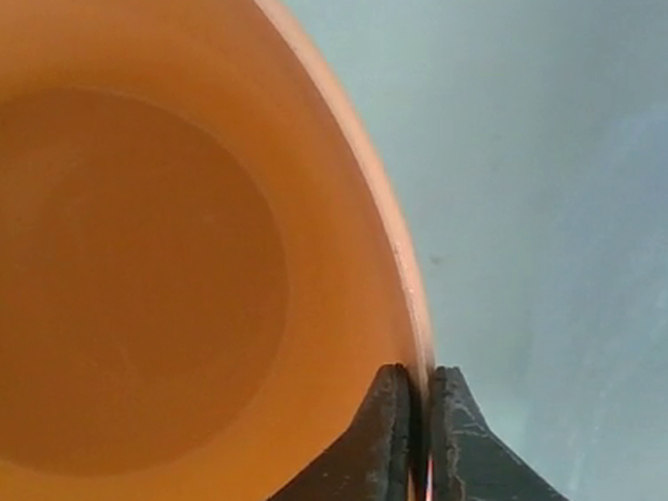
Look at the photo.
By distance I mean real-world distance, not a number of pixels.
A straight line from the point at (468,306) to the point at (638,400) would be 5 inches long.
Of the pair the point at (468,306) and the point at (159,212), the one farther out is the point at (468,306).
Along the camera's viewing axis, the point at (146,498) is 9 inches out.
